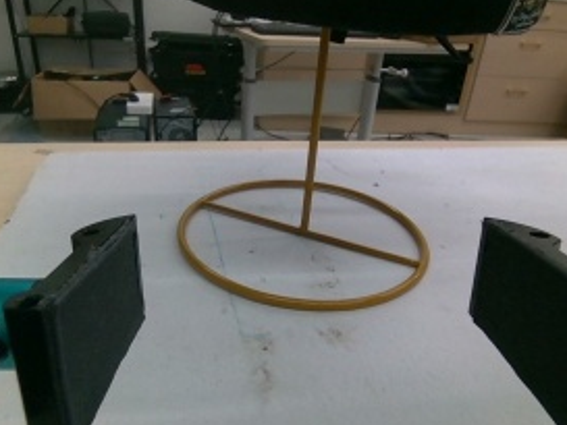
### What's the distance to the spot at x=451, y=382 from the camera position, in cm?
19.4 cm

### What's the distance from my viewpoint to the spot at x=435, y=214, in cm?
34.3 cm

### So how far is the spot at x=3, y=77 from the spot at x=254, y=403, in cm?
328.7 cm

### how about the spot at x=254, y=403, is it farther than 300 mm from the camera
no

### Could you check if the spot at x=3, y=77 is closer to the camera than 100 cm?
no

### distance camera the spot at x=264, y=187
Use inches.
14.3 in

